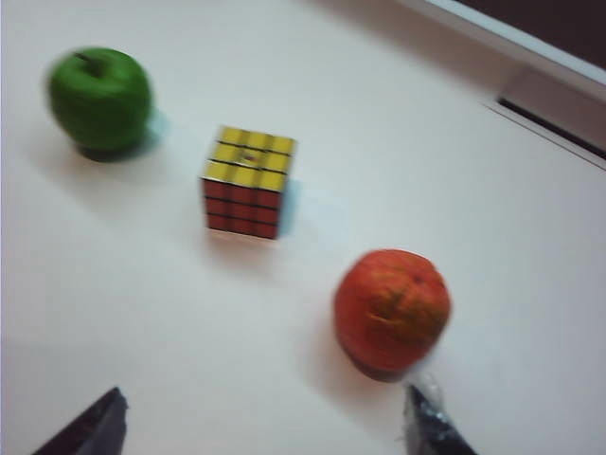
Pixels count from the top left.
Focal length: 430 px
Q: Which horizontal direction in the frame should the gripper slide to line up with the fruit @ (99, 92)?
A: left
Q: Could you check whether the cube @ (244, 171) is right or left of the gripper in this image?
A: left
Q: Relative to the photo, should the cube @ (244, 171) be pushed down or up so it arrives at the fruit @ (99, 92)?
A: up
